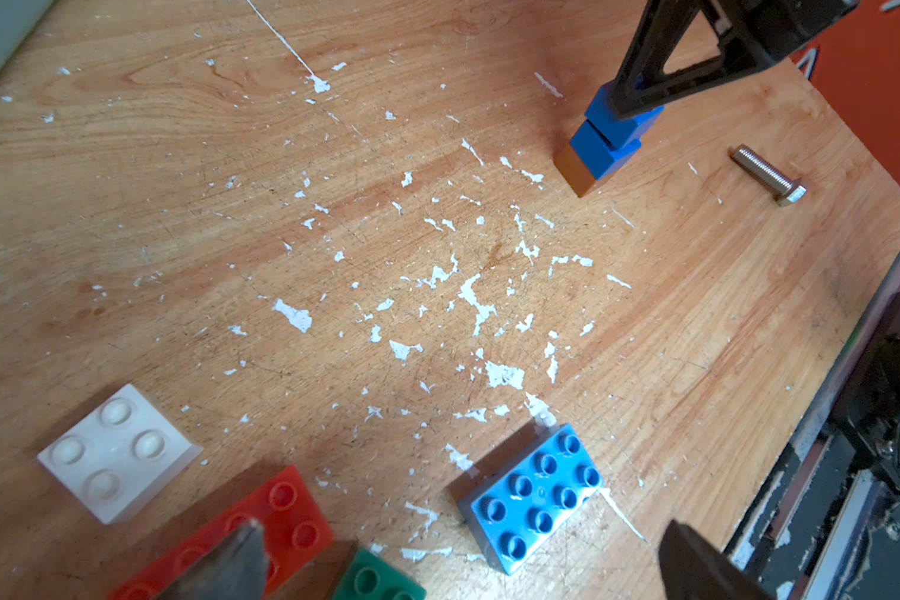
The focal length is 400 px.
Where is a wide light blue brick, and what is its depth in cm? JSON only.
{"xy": [520, 505], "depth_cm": 17.8}
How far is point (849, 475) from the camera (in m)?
0.279
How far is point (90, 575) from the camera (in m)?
0.141
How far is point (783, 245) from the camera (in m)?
0.345
